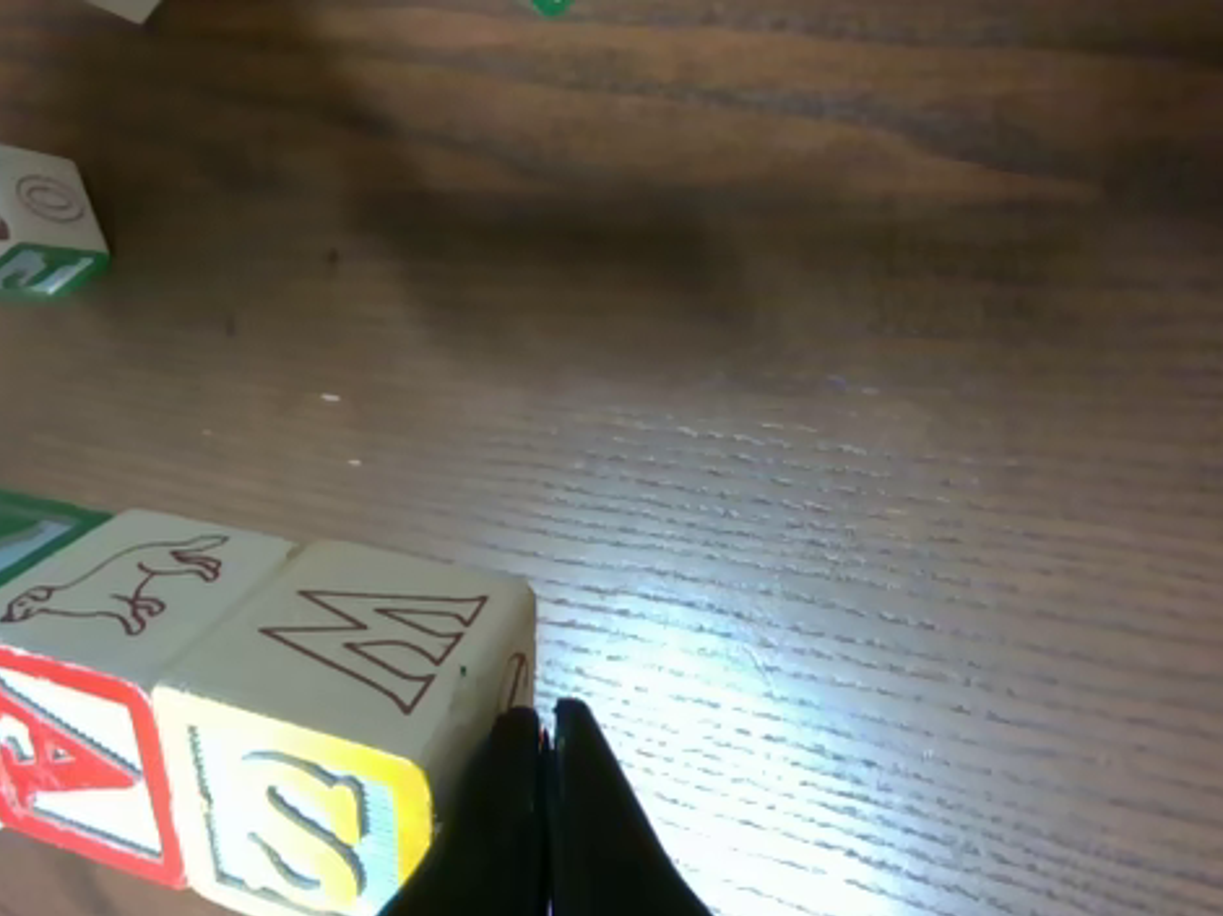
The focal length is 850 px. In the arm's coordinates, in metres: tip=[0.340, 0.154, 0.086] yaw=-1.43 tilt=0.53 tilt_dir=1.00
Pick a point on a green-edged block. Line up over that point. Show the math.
Green-edged block: pixel (40, 271)
Going straight down, the gripper lands at: (708, 589)
Gap right in the image ≈ -0.185 m
Gap up in the image ≈ 0.075 m
Image right, in the arm's axes = (cos(yaw), sin(yaw)) = (cos(-1.43), sin(-1.43)) = (0.140, -0.990)
Image up, in the arm's axes = (-sin(yaw), cos(yaw)) = (0.990, 0.140)
Move = gap right × image right + gap up × image up = -0.185 × (0.140, -0.990) + 0.075 × (0.990, 0.140) = (0.048, 0.194) m
New position = tip + move = (0.340, 0.154) + (0.048, 0.194) = (0.388, 0.348) m
Distance to move = √(0.048² + 0.194²) = 0.200 m
Lined up to begin with (within 0.02 m)? 0.200 ≥ 0.02, so no
